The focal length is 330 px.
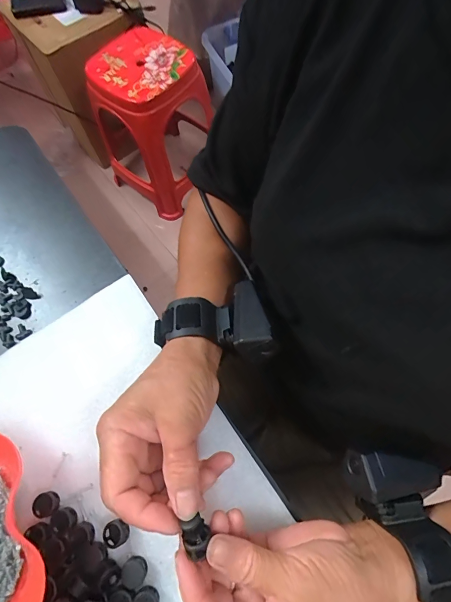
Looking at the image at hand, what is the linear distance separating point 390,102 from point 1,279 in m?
0.370

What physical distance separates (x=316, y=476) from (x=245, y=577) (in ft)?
0.712

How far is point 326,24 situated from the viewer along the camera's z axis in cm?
18.0

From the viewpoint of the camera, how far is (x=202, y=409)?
0.218 metres

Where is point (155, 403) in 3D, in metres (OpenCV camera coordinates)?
(-0.044, 0.065, 0.212)

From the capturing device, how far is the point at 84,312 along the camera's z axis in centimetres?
31.9

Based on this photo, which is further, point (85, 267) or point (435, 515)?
point (85, 267)

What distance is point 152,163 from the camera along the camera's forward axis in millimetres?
1104

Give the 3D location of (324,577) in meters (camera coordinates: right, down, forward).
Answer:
(0.055, 0.154, 0.187)

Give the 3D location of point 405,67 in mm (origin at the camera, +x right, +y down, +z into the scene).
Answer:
(84, -109, 157)

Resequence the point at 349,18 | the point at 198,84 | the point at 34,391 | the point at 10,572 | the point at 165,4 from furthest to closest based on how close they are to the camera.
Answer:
the point at 165,4, the point at 198,84, the point at 34,391, the point at 10,572, the point at 349,18

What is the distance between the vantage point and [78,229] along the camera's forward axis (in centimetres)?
36.3

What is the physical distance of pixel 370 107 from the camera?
0.173m

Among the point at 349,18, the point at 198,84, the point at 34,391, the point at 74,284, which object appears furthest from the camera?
the point at 198,84

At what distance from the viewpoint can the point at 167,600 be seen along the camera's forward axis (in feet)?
0.774

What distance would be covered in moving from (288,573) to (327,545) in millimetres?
32

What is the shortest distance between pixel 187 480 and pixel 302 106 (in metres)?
0.235

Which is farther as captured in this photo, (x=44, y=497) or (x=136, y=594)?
(x=44, y=497)

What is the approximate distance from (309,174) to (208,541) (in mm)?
225

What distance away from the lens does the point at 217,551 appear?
0.622 feet

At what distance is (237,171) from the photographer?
298mm

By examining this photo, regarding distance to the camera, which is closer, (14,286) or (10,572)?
(10,572)

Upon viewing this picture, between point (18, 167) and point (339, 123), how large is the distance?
385 mm
